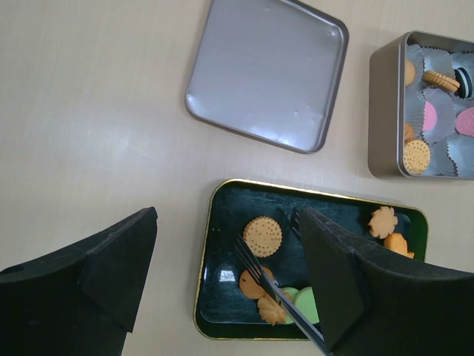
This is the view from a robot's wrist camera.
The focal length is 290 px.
To make the green cookie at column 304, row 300's bounding box enclose the paper cup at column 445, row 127 as well, do you extend it on the left or right side?
A) left
B) right
Answer:
B
If this photo were mirrored by mistake, on which side of the green cookie would the paper cup appear, right or left?
A) left
B) right
Answer:
A
If objects were handed over in order from the top of the image to the bottom, which of the green cookie or the paper cup would be handed over first?
A) the paper cup
B) the green cookie
Answer:
A
